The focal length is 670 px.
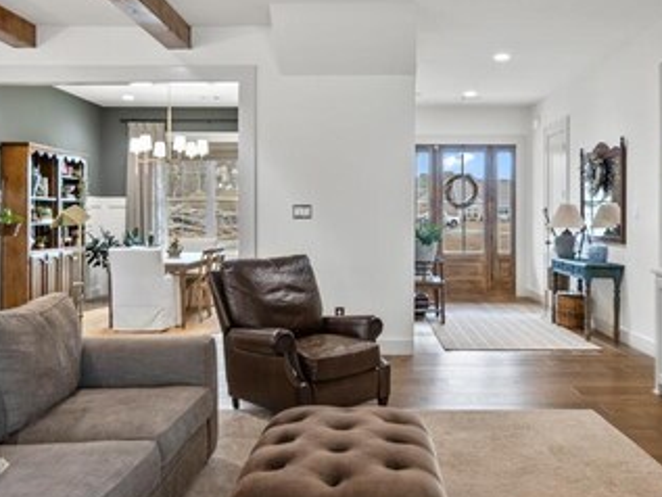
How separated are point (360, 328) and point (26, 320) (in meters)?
2.07

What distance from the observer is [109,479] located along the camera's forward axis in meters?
2.02

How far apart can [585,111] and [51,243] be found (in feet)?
20.7

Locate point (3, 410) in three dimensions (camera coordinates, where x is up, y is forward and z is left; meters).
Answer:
(-0.57, 2.45, 1.16)

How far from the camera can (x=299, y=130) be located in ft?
18.5

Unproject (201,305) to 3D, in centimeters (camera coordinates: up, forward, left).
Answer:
(-65, 782, 148)

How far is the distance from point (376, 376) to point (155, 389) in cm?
151

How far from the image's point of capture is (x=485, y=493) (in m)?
2.89

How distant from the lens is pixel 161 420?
2.56 metres

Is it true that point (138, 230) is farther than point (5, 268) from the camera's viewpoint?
Yes

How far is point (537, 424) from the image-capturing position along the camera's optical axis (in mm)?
3781

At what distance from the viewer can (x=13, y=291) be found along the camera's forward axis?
24.2 ft

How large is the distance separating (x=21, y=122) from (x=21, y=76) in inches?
79.8

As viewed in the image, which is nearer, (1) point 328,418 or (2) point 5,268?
(1) point 328,418

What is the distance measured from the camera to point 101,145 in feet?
31.7

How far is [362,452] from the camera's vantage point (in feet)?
7.57

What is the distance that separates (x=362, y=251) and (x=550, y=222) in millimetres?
2878

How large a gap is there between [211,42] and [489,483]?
4192 mm

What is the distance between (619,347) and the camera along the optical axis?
5862mm

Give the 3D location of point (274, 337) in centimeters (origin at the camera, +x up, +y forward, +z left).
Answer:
(-48, 371, 30)

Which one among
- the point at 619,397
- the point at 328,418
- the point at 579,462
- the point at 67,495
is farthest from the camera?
the point at 619,397

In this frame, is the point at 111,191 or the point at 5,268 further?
the point at 111,191

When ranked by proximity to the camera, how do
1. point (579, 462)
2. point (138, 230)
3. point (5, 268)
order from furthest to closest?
point (138, 230) > point (5, 268) > point (579, 462)
